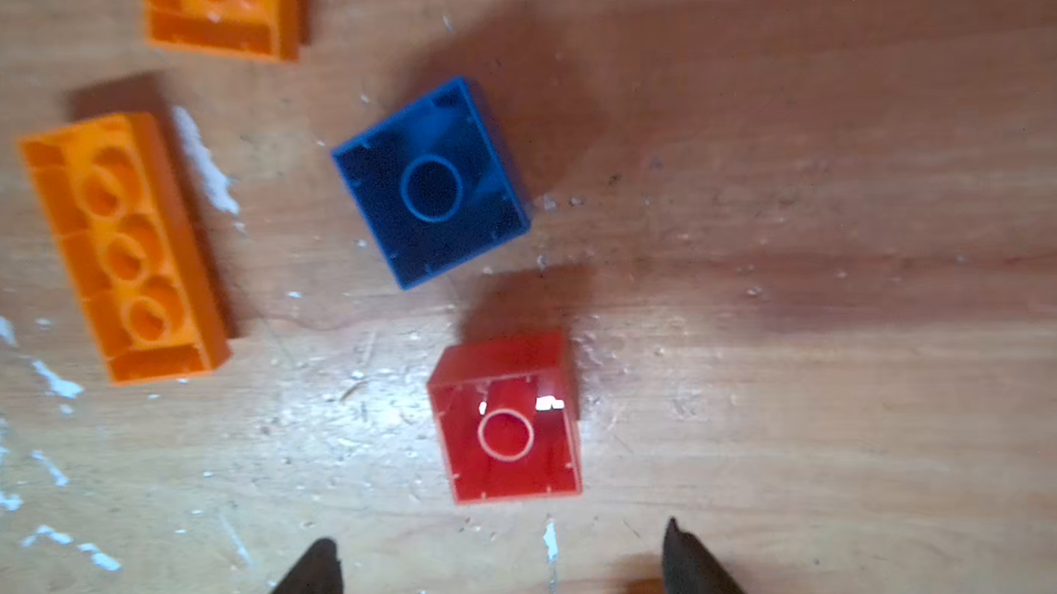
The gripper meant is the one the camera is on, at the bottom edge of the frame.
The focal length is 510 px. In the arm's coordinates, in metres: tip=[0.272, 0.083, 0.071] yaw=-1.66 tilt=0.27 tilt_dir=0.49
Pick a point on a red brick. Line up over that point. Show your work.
Red brick: at (505, 415)
Going straight down, the gripper lands at: (525, 464)
Gap right in the picture ~ -0.005 m
Gap up in the picture ~ 0.011 m
Picture right, in the arm's axes = (cos(yaw), sin(yaw)) = (cos(-1.66), sin(-1.66)) = (-0.089, -0.996)
Picture up, in the arm's axes = (-sin(yaw), cos(yaw)) = (0.996, -0.089)
Move = gap right * picture right + gap up * picture up = -0.005 * (-0.089, -0.996) + 0.011 * (0.996, -0.089) = (0.011, 0.004) m
Goal = tip + move = (0.272, 0.083) + (0.011, 0.004) = (0.283, 0.087) m
Distance to move = sqrt(0.011**2 + 0.004**2) = 0.012 m
Already lined up (within 0.02 m)? 0.012 < 0.02, so yes
